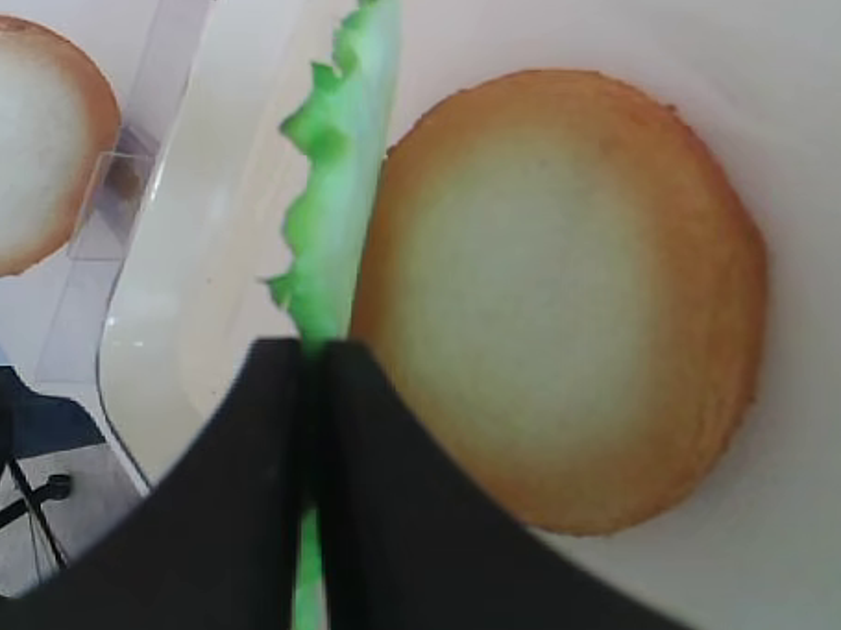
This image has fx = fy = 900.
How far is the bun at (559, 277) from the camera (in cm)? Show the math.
True size: about 9.4 cm
Edge pixels: (424, 114), (715, 466)
Size in pixels = sqrt((715 - 424)^2 + (466 - 114)^2) = 457 px
Distance from the camera = focal length * true size / size in pixels = 900 * 9.4 / 457 = 18.5 cm
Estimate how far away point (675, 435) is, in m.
0.160
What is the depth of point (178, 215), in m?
0.285
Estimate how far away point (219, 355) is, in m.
0.287
